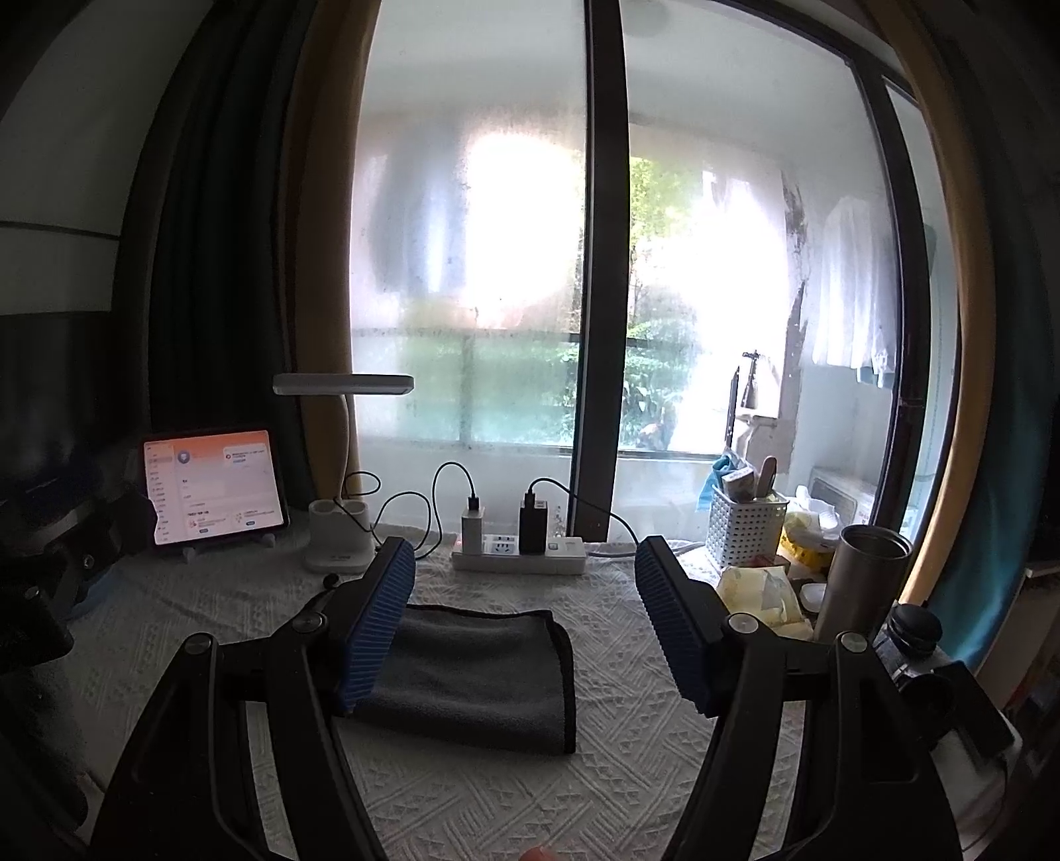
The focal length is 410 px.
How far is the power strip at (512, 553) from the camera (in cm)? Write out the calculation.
Real size ≈ 18.9 cm
Edges: (452, 552), (586, 556)
Size in the image = √((586 − 452)² + (556 − 552)²) = 134 px
Depth = focal length × real size / size in the image = 410 × 18.9 / 134 = 57.8 cm
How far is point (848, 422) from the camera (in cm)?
76.2
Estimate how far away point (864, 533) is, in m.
0.311
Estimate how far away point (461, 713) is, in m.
0.269
